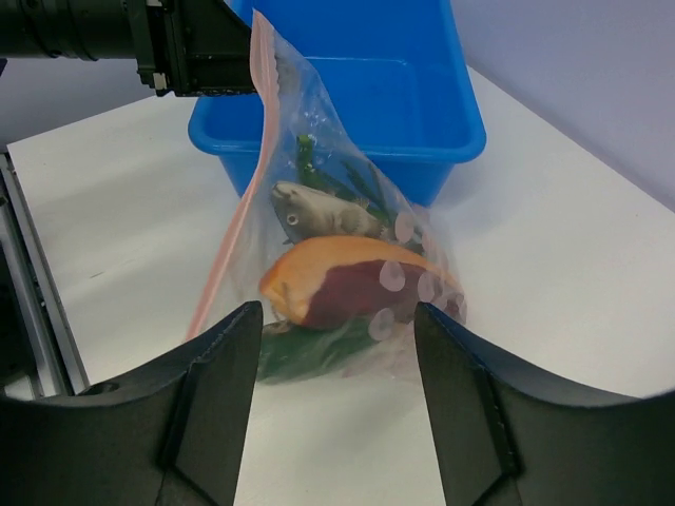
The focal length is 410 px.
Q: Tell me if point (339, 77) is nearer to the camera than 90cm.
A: Yep
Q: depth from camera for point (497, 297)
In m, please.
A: Approximately 0.464m
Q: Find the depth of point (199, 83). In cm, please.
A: Approximately 27.5cm
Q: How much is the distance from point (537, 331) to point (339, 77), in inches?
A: Approximately 19.5in
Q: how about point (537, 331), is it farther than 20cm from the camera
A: Yep
